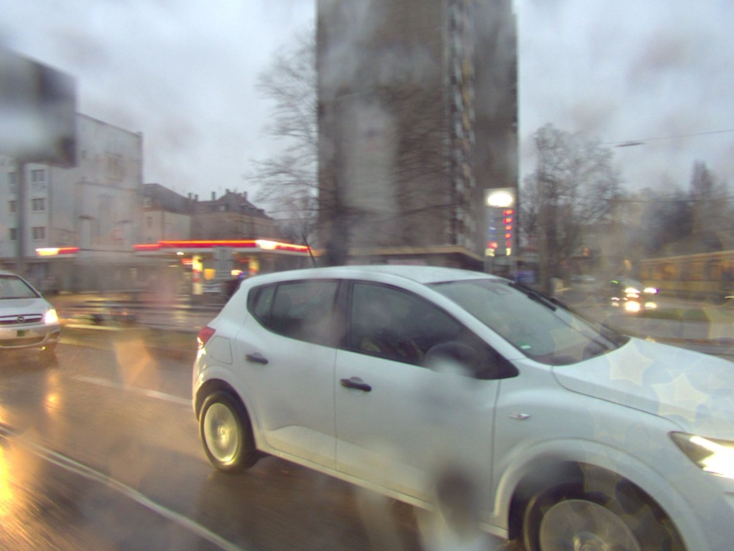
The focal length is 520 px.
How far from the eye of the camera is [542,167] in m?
33.6

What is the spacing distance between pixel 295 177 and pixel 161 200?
53.9ft

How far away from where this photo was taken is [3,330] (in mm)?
9497

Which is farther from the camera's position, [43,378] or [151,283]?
[151,283]

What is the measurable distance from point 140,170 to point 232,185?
2.24 meters

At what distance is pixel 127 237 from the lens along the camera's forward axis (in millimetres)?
12828

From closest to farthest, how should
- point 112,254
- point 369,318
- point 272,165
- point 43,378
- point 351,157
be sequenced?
point 369,318
point 351,157
point 43,378
point 112,254
point 272,165

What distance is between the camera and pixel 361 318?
13.2 ft

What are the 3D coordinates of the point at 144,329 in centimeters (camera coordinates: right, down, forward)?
(-543, 128, 1253)

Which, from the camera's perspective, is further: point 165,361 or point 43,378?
point 165,361

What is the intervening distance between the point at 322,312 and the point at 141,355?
10443mm

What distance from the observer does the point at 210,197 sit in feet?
43.9

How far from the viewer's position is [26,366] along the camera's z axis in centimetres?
1143

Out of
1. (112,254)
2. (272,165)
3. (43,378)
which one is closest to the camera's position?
(43,378)

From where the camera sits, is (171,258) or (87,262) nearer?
(87,262)

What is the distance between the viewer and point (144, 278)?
12852 mm

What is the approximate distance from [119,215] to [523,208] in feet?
39.0

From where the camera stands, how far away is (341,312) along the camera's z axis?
3625 mm

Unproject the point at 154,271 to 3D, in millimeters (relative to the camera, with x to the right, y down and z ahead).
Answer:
(-5338, -116, 12922)

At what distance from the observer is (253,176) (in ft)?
91.6

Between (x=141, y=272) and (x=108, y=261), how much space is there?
30.7 inches

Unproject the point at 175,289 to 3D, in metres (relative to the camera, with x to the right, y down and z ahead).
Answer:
(-4.89, 0.35, 13.09)

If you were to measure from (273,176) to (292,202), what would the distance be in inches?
183
